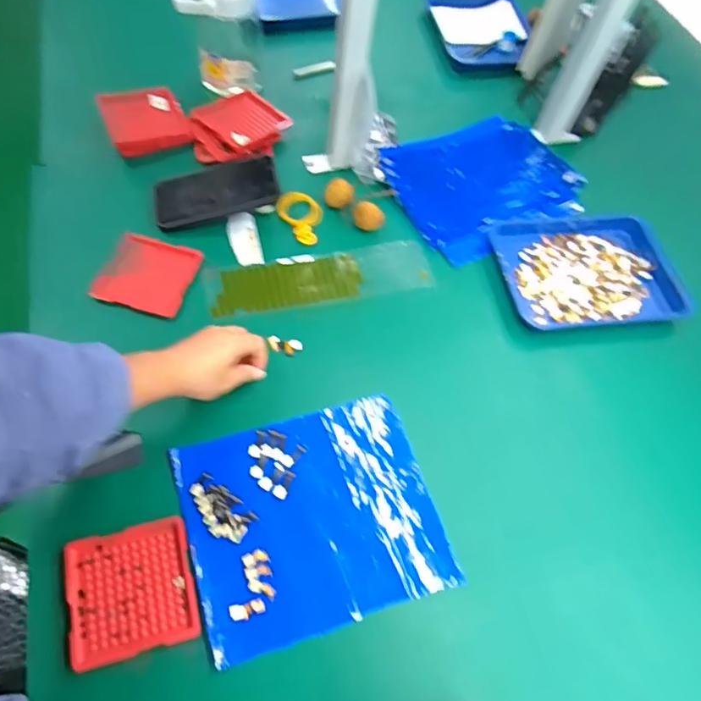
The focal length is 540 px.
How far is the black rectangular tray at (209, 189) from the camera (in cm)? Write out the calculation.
Edges: (154, 209), (277, 178)
Actual span ≈ 15.8 cm
Span in the image = √((277 − 154)² + (209 − 178)²) = 127 px
Distance from the camera = focal length × actual span / span in the image = 540 × 15.8 / 127 = 67.2 cm
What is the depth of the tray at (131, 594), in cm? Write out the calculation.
Edges: (67, 609), (193, 578)
Actual span ≈ 11.1 cm
Span in the image = √((193 − 67)² + (609 − 578)²) = 130 px
Distance from the camera = focal length × actual span / span in the image = 540 × 11.1 / 130 = 46.1 cm
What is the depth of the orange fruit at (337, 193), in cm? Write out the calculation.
Edges: (339, 177), (339, 210)
Actual span ≈ 4.3 cm
Span in the image = 210 − 177 = 33 px
Distance from the camera = focal length × actual span / span in the image = 540 × 4.3 / 33 = 70.4 cm
